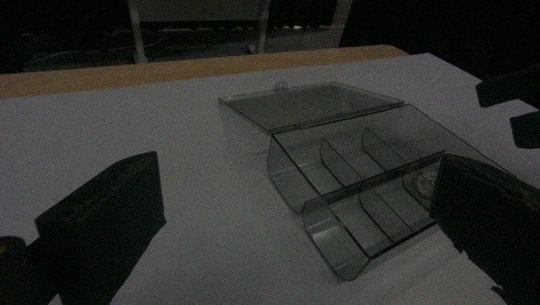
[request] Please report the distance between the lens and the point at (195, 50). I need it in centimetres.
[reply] 186.3
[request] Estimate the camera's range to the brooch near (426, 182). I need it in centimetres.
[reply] 26.9
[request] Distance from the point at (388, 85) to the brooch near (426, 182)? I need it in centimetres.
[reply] 22.1
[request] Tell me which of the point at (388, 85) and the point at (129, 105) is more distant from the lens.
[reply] point at (388, 85)
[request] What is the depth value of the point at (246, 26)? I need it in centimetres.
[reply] 219.5
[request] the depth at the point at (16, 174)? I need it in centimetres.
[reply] 21.7
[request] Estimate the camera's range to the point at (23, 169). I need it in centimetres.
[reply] 22.1
